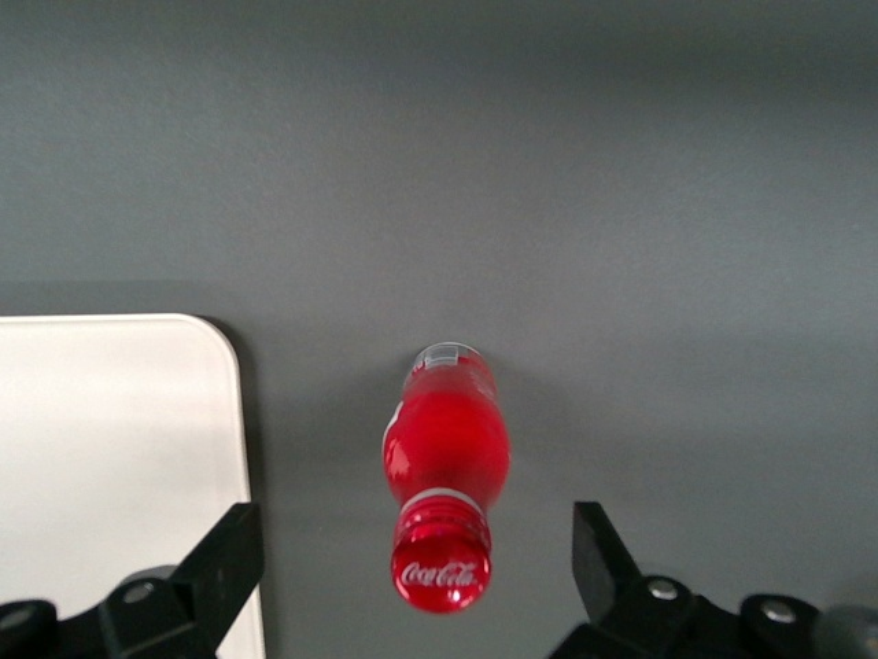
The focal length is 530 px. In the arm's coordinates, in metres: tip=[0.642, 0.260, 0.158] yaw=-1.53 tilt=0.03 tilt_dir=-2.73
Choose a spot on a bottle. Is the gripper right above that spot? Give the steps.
Bottle: at (446, 468)
Spot straight below the gripper: (412, 512)
Offset right in the picture ≈ 0.010 m
Offset up in the picture ≈ 0.001 m
Picture right, in the arm's axes = (cos(yaw), sin(yaw)) = (cos(-1.53), sin(-1.53)) = (0.041, -0.999)
Picture up, in the arm's axes = (-sin(yaw), cos(yaw)) = (0.999, 0.041)
Move = offset right × picture right + offset up × picture up = 0.010 × (0.041, -0.999) + 0.001 × (0.999, 0.041) = (0.001, -0.010) m
Target = tip + move = (0.642, 0.260) + (0.001, -0.010) = (0.643, 0.250) m
Distance to move = √(0.001² + (-0.010)²) = 0.010 m
Lined up (within 0.02 m)? 0.010 < 0.02, so yes
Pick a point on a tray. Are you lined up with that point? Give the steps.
Tray: at (118, 468)
Spot straight below the gripper: (412, 512)
Offset right in the picture ≈ -0.188 m
Offset up in the picture ≈ -0.051 m (measured parallel to the ground, though from here the point appears above the landing spot)
Picture right, in the arm's axes = (cos(yaw), sin(yaw)) = (cos(-1.53), sin(-1.53)) = (0.041, -0.999)
Picture up, in the arm's axes = (-sin(yaw), cos(yaw)) = (0.999, 0.041)
Move = offset right × picture right + offset up × picture up = -0.188 × (0.041, -0.999) + (-0.051) × (0.999, 0.041) = (-0.059, 0.186) m
Target = tip + move = (0.642, 0.260) + (-0.059, 0.186) = (0.583, 0.446) m
Distance to move = √((-0.059)² + 0.186²) = 0.195 m
Lined up (within 0.02 m)? 0.195 ≥ 0.02, so no
